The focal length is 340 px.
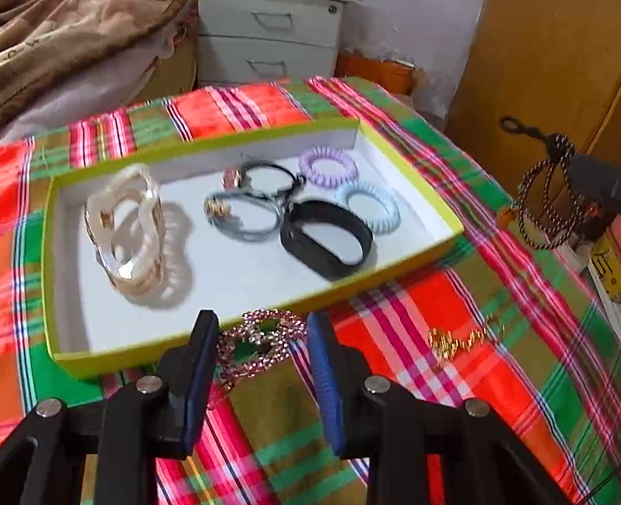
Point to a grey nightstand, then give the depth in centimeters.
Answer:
(272, 27), 74.2 centimeters

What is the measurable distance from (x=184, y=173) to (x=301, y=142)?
0.354 feet

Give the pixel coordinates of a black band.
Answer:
(327, 238)

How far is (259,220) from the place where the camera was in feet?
0.81

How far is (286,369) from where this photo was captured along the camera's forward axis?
0.605 ft

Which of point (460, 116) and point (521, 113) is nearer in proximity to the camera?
point (521, 113)

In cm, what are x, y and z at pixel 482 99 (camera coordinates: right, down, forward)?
(67.5, -55.4, 108.0)

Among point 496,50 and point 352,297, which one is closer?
point 352,297

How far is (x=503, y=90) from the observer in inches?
37.11

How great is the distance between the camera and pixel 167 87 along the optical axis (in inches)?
27.76

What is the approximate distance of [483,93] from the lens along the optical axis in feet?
3.52

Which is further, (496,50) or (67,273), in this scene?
(496,50)

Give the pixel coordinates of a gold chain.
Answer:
(460, 338)

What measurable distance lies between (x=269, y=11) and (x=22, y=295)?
848 mm

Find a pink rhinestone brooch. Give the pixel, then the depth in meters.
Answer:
[261, 341], 0.123 meters

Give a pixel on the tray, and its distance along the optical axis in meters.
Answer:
(229, 277), 0.213 meters

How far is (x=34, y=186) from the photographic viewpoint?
221mm

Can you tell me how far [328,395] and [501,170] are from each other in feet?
3.79

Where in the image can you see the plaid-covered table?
(516, 377)

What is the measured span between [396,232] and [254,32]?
76.3 centimetres

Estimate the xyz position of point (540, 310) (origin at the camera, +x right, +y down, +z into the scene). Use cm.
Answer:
(20.7, 5.4, 25.1)

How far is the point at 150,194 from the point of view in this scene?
0.640 feet

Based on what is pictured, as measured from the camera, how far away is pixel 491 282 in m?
0.26
